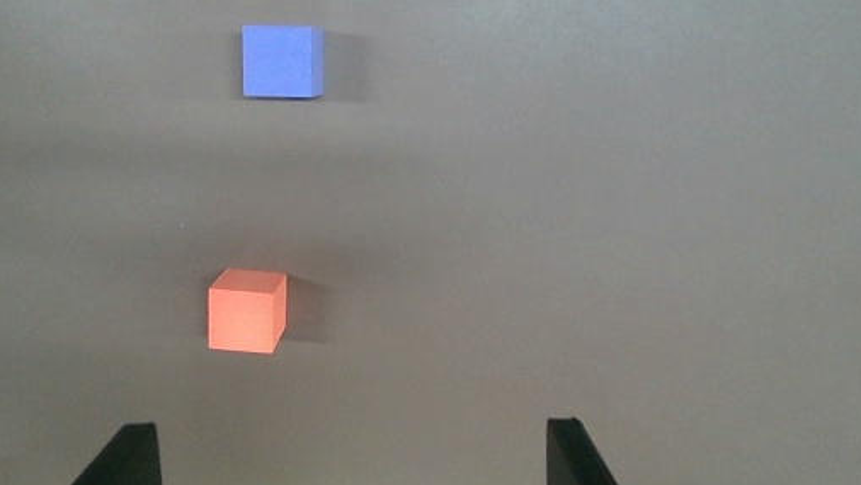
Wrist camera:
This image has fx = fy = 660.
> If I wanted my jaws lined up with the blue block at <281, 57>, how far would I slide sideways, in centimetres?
8 cm to the left, more or less.
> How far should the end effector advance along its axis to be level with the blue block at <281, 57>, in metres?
About 0.41 m, forward only.
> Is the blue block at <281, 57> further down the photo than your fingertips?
No.
